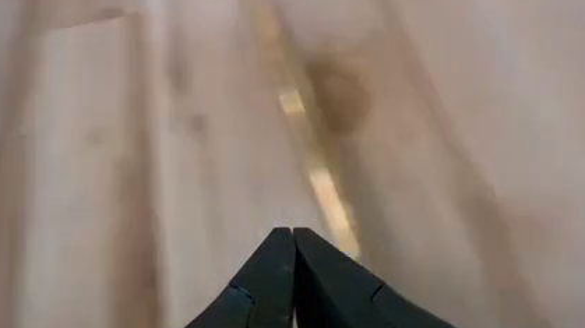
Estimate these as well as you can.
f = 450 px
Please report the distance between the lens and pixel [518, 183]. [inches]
5.7 inches
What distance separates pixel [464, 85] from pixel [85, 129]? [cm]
13.5 centimeters
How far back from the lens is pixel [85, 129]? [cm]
15.8 centimeters
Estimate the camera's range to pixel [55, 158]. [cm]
15.3 centimeters
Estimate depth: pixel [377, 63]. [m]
0.168 meters
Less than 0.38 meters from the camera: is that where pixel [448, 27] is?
yep
